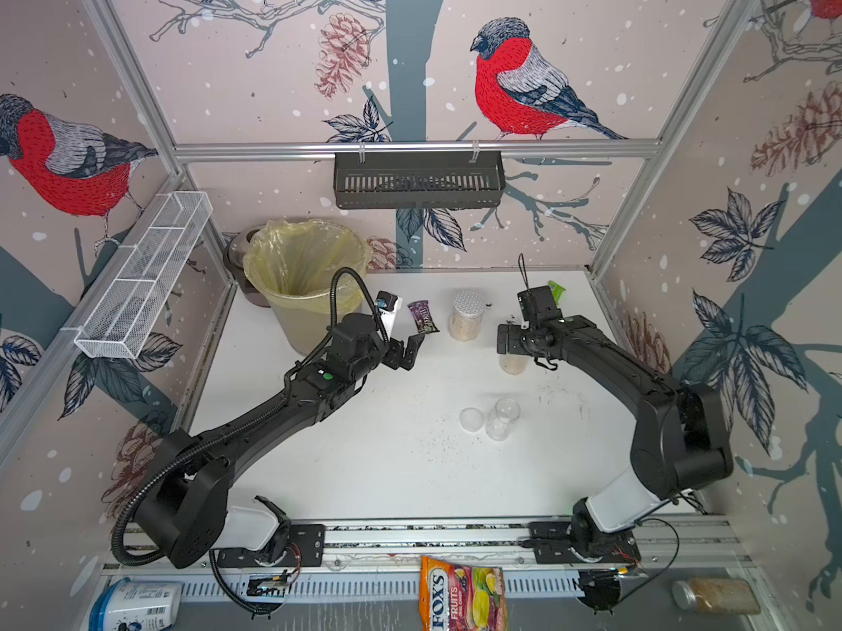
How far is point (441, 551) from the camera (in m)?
0.750
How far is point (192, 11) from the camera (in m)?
0.756
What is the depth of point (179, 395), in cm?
100.8
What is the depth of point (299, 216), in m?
1.132
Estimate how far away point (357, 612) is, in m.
0.686
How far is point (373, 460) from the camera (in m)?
0.866
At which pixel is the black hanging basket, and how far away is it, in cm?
(379, 183), 108.4 cm
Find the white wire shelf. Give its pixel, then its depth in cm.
(173, 221), 92.1 cm
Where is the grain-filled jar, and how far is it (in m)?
(719, 596), 0.656 m
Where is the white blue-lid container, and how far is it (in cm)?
(126, 604), 63.8 cm
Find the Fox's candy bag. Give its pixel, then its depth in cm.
(451, 597), 66.8 cm
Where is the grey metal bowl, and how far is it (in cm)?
(233, 254), 105.3 cm
